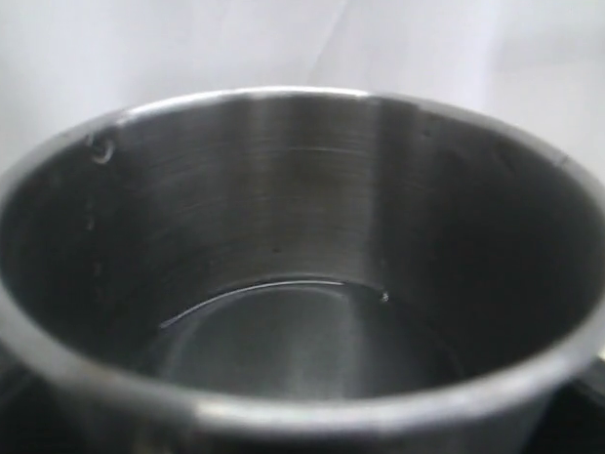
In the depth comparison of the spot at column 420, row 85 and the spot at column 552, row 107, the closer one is the spot at column 420, row 85.
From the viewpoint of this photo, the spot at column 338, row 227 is 13 cm away.
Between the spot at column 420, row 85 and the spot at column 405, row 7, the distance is 4 cm.
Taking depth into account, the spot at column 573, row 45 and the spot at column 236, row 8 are 18 cm apart.
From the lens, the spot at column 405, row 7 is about 21 cm away.
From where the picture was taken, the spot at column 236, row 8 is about 18 cm away.
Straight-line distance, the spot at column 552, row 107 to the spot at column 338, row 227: 21 cm.
